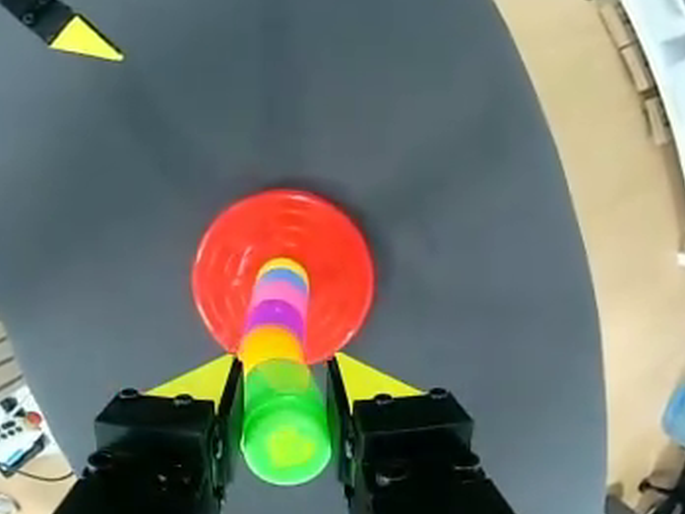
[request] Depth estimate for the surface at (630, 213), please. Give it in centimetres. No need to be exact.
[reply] 120 centimetres
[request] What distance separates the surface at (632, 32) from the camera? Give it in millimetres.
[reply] 1075 millimetres
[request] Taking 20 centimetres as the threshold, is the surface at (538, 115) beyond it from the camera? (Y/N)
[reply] Y
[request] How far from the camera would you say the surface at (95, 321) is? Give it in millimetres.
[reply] 381 millimetres
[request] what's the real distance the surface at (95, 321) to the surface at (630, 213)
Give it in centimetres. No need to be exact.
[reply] 153 centimetres
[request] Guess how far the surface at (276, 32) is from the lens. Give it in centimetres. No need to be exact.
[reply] 37 centimetres
